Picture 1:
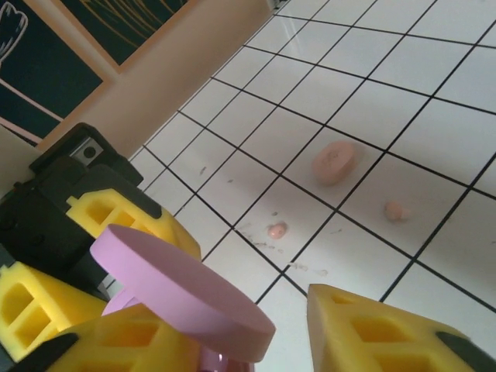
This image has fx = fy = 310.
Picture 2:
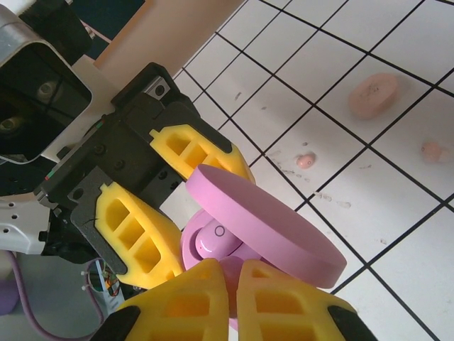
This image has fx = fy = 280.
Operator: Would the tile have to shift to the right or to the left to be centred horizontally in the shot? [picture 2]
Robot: Left.
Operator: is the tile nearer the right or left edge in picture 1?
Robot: Right.
